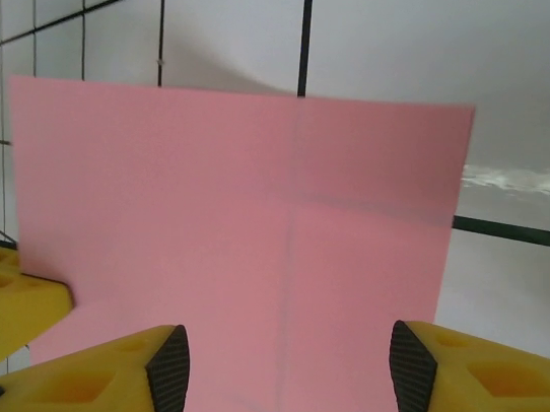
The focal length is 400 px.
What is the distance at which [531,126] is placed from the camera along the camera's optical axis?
103 millimetres

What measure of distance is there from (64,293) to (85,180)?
0.186ft

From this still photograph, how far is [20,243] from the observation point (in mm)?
192

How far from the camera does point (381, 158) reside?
132 mm

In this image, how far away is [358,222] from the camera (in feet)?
0.459

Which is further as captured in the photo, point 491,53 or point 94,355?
point 491,53

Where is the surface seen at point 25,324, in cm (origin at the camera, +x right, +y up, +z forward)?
(-11.2, -5.3, 18.1)

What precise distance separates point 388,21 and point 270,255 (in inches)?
3.87

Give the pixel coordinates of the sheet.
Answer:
(241,253)

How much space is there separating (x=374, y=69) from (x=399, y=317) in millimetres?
82

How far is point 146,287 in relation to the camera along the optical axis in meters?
0.195

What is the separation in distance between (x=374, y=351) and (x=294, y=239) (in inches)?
1.98

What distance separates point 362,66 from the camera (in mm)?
134

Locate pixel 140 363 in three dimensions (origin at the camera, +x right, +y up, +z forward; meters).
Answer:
(-0.024, -0.028, 0.072)

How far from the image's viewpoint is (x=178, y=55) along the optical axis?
20.4 centimetres

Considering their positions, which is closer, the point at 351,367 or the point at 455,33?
the point at 455,33

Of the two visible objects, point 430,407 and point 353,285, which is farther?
point 353,285

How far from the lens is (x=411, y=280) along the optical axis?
0.129m
